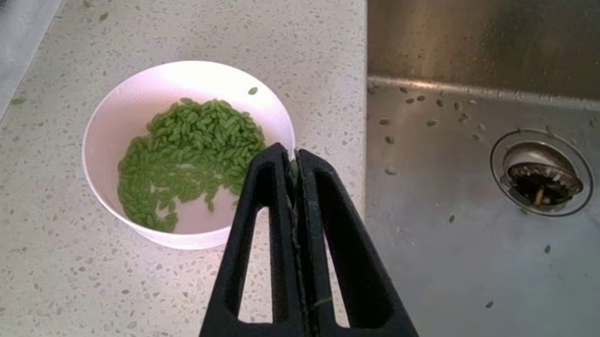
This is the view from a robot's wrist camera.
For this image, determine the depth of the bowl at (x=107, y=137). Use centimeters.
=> 30.9 cm
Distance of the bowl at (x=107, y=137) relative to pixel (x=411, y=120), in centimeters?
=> 42.8 cm
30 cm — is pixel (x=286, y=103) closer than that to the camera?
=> no
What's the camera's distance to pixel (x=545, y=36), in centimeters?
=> 60.7 cm
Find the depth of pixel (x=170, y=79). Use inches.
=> 12.6 in
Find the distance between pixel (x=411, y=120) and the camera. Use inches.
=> 25.8 in
